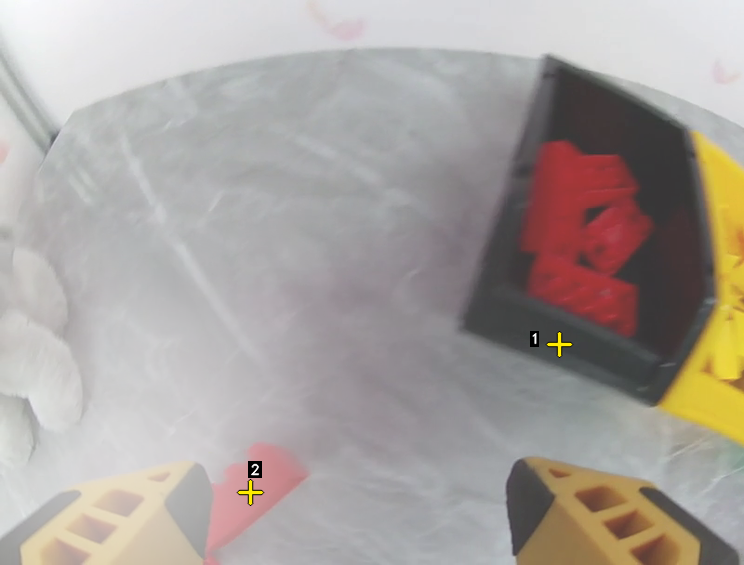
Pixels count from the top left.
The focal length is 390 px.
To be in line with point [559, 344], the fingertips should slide 4 inches to the right.
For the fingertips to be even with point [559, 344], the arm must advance 3 inches.
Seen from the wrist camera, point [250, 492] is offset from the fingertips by 2 inches to the left.
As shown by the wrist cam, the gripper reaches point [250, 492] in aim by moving down.
